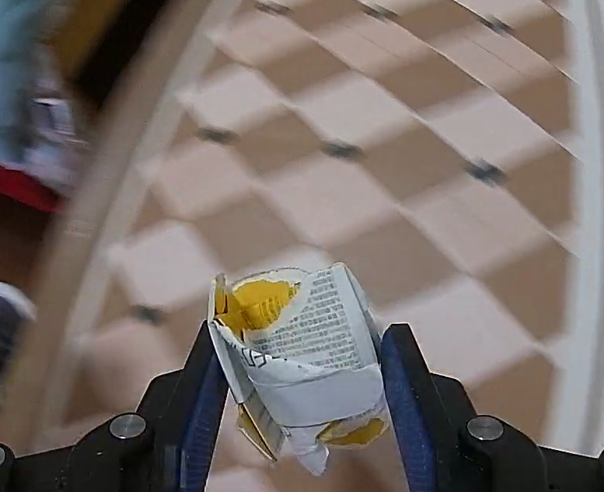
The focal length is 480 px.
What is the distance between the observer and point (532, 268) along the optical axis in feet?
0.749

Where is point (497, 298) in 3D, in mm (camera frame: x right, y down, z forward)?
(98, 27, 227)

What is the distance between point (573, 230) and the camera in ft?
0.753

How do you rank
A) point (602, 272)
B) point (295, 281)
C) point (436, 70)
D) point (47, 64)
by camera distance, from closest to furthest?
point (295, 281), point (602, 272), point (436, 70), point (47, 64)

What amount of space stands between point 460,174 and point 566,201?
6.3 cm

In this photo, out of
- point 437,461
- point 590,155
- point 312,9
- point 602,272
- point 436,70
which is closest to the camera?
point 437,461

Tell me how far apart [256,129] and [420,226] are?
12.0cm

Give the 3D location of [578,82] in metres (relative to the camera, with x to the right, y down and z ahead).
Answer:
(0.179, -0.103, 0.260)

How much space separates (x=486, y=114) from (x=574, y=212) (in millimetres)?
80

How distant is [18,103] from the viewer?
0.428 m

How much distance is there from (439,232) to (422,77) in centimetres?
10.7

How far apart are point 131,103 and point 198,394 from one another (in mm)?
297

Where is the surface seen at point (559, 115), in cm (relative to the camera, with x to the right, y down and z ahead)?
(15.7, -7.7, 25.5)

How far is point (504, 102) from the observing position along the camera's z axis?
0.266 metres

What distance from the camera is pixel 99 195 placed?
0.303 m

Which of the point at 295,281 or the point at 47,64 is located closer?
the point at 295,281

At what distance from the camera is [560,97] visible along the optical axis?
0.259m

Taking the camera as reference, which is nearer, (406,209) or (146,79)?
(406,209)

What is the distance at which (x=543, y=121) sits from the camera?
0.839 ft

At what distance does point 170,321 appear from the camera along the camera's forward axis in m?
0.261

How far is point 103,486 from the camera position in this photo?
0.061 metres

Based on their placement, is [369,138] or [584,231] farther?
[369,138]

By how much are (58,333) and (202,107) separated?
178 millimetres
